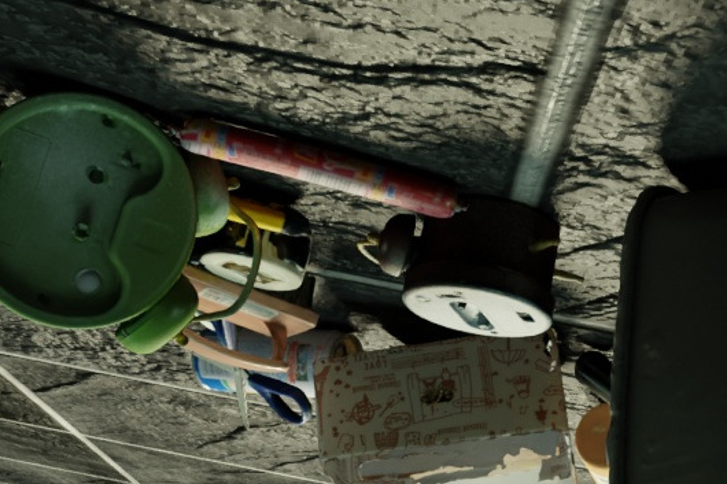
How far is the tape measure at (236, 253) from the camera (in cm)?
76.0
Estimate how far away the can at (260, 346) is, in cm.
99.1
